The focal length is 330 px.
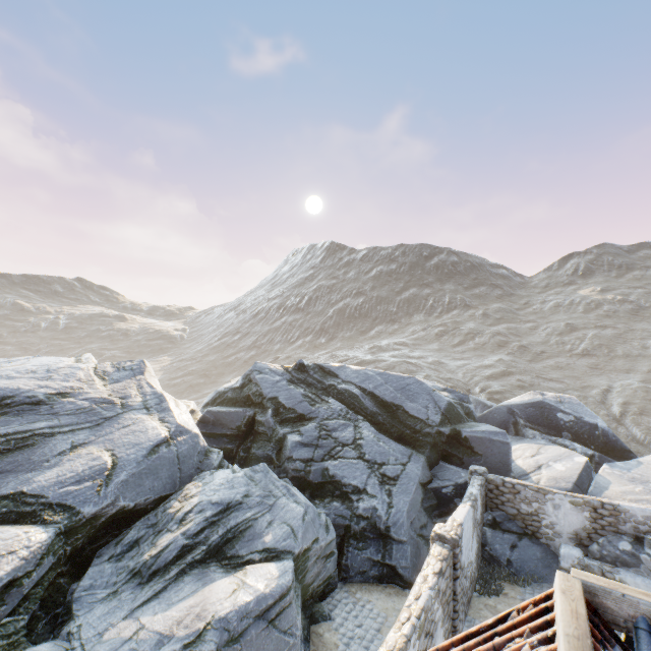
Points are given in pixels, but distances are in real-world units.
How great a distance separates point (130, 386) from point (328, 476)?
398 inches

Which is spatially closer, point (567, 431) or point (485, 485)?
point (485, 485)

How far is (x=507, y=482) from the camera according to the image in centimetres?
1351

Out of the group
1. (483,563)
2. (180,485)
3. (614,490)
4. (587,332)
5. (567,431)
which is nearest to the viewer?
(180,485)

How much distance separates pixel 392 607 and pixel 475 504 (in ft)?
14.6

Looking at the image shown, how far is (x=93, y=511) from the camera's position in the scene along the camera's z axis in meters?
9.29

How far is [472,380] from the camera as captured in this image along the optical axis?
43.1m

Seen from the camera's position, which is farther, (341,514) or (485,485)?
(485,485)

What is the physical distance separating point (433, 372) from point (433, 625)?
3794cm

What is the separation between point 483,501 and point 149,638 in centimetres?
1214

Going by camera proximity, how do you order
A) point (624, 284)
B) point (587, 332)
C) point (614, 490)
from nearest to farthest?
point (614, 490) < point (587, 332) < point (624, 284)

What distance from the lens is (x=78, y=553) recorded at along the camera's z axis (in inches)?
373

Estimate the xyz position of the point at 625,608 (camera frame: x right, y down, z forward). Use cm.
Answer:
(273, 258, 296)

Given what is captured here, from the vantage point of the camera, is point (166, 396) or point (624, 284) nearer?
point (166, 396)

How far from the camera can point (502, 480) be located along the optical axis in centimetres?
1359

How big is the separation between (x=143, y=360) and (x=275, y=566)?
13072 mm

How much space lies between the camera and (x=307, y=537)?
9938mm

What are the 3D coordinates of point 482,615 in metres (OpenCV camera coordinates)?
(4.95, 9.14, 10.25)

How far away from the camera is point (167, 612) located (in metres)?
7.66

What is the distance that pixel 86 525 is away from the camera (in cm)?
920

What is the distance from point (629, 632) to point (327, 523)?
9603 millimetres

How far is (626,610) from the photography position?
296 cm

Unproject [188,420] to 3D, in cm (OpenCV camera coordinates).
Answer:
(-601, 418, 1430)
